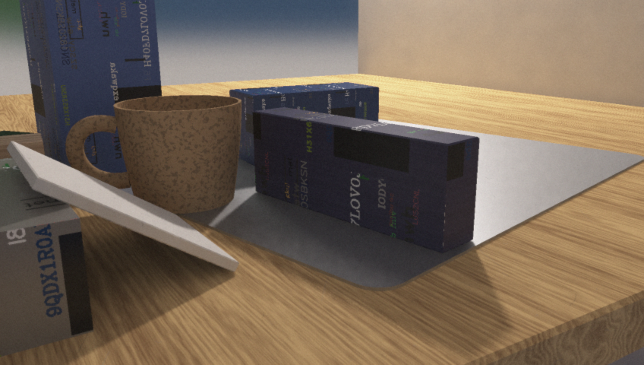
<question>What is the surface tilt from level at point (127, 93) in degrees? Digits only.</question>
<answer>90</answer>
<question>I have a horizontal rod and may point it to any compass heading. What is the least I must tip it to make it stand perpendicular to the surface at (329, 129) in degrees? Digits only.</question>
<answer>1</answer>
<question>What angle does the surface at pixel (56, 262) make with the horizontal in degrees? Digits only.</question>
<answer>90</answer>
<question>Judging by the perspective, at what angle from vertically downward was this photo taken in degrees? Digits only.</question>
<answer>75</answer>
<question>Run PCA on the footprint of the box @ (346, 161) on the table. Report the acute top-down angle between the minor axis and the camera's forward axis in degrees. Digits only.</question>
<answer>47</answer>
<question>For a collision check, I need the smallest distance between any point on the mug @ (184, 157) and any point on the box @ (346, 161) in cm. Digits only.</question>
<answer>0.8</answer>
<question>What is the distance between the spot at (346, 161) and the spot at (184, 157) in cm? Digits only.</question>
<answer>9.1</answer>
